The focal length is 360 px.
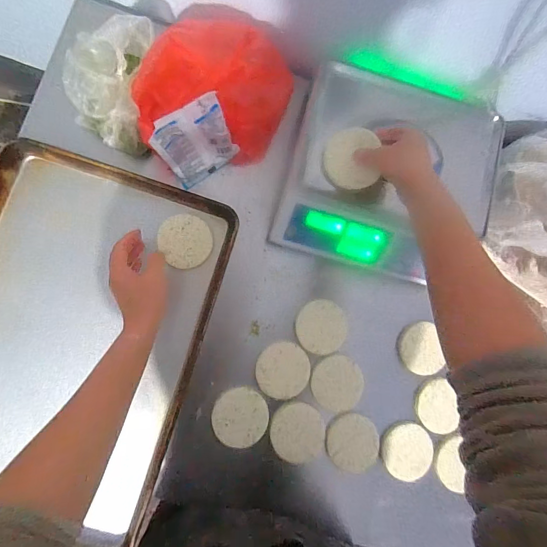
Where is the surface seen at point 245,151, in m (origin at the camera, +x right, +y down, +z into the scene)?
(-0.053, -0.229, 0.646)

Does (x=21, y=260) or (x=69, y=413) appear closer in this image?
(x=69, y=413)

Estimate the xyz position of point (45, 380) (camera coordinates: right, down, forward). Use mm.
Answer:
(-429, 197, 688)

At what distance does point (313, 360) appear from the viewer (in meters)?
0.66

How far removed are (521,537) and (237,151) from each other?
0.60 m

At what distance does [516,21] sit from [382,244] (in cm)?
36.3

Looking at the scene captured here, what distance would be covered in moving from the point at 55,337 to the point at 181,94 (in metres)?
0.50

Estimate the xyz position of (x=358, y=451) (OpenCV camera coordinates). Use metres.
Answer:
(0.150, 0.311, 0.670)

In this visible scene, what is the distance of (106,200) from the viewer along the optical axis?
646 millimetres

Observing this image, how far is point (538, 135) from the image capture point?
2.061 ft

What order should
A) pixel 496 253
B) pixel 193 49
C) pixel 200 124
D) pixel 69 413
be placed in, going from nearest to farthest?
pixel 69 413 → pixel 193 49 → pixel 200 124 → pixel 496 253

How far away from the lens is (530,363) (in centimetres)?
34.3

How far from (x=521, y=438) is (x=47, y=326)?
2.362 feet

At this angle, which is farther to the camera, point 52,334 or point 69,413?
point 52,334

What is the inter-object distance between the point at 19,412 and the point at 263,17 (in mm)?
825

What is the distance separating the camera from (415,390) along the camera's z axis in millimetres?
703

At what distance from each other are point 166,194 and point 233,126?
0.544ft

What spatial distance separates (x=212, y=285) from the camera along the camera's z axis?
63.2 cm

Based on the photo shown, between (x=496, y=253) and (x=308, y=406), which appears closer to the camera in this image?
(x=308, y=406)

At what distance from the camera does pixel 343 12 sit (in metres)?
0.55

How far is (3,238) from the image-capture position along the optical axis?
602mm

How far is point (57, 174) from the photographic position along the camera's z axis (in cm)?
60.9

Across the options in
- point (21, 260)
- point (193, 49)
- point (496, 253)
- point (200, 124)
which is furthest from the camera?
point (496, 253)
